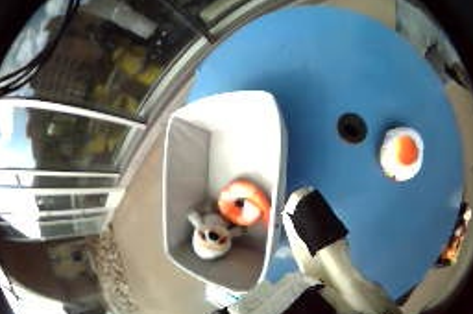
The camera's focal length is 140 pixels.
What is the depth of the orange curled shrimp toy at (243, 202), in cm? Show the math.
Physical size ≈ 11.3 cm
Opposite edges: (243, 180), (243, 226)
Size in the image = 226 − 180 = 46 px
Distance from the camera = focal length × physical size / size in the image = 140 × 11.3 / 46 = 34.4 cm
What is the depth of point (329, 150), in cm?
26.9
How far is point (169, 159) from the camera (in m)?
0.291
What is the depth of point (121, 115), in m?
1.224
